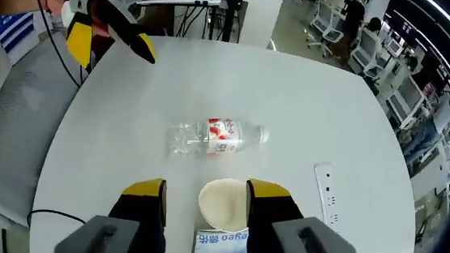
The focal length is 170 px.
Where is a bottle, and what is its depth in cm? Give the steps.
Location: (216, 135)
Edges: (218, 118), (218, 152)
Size in pixels = 152 - 118 = 34 px
True size ≈ 5.6 cm
Depth = focal length × true size / size in pixels = 170 × 5.6 / 34 = 28.0 cm
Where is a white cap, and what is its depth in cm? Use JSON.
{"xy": [264, 133], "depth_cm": 28.9}
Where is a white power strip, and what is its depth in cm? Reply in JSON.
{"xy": [322, 169], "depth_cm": 28.2}
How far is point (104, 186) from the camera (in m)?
0.23
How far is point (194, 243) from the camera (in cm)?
19.0
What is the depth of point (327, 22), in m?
2.02
